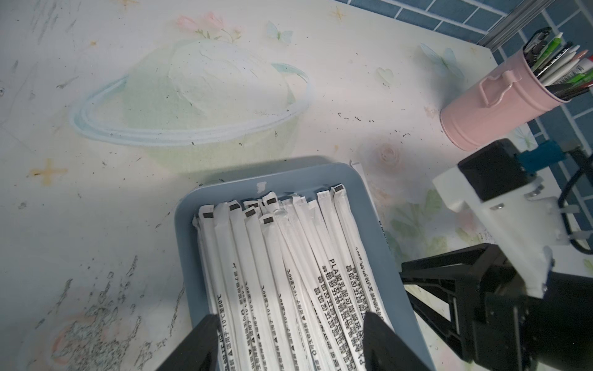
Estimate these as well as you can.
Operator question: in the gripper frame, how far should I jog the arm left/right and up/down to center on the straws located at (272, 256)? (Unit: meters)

0.016 meters to the left; 0.049 meters down

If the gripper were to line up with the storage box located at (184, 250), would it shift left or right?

left

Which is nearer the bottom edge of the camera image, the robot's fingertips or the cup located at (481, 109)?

the robot's fingertips

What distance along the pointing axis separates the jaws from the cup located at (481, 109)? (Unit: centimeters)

27.4 centimeters

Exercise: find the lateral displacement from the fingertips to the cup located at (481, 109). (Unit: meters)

0.289 meters to the right

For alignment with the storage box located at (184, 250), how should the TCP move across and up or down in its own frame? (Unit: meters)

0.090 meters to the left; 0.030 meters down

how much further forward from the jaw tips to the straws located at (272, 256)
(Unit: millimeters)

92 millimeters

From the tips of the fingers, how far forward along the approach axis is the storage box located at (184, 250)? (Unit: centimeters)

7.8 centimeters

